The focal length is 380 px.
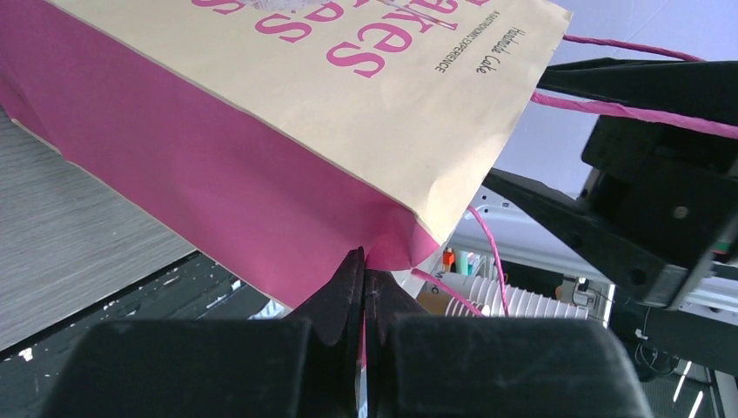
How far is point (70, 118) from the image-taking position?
0.182m

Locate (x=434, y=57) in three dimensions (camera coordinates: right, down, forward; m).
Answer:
(0.029, -0.066, 0.162)

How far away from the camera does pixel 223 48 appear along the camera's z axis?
0.138m

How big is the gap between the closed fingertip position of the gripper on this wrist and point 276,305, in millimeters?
354

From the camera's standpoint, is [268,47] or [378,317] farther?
[268,47]

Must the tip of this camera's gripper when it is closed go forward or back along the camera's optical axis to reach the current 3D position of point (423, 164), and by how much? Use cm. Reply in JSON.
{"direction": "back", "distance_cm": 2.9}

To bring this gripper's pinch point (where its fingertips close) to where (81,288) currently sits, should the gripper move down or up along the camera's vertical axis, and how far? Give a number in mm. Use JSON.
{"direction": "down", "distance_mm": 41}

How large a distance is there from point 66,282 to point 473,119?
306 millimetres

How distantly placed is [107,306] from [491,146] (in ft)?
1.054

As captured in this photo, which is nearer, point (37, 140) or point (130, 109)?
point (130, 109)

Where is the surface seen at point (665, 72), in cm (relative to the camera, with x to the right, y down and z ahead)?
(12.6, -5.9, 15.9)

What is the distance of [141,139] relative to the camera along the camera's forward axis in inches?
6.30

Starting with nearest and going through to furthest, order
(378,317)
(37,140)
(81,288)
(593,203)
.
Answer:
1. (378,317)
2. (593,203)
3. (37,140)
4. (81,288)

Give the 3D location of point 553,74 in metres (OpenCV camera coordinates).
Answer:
(0.092, -0.068, 0.186)

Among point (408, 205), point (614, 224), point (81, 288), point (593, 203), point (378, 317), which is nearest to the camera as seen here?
point (378, 317)

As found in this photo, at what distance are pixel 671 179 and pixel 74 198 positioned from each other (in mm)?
365

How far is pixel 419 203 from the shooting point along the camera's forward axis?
0.112 meters

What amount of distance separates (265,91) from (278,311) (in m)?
0.394

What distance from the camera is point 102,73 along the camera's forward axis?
148mm

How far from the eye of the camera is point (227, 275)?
1.312ft

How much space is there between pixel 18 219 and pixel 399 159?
0.890 feet

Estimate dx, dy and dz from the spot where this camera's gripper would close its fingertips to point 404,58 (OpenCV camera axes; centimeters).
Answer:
(1.7, -8.1, 0.7)

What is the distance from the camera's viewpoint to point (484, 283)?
2.757 feet

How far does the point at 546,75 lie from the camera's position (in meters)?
0.188

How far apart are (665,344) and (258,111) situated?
1045 mm

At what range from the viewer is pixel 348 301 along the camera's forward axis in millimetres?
91
